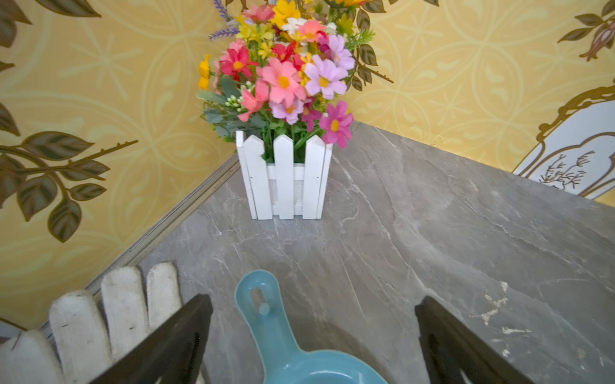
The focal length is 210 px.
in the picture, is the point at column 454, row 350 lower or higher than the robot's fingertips lower
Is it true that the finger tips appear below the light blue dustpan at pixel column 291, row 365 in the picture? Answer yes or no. no
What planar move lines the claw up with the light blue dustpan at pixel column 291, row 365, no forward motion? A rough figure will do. left 1 centimeter, down 11 centimeters
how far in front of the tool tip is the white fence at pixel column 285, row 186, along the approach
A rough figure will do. 15 centimeters
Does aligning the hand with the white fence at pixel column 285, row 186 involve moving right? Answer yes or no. no
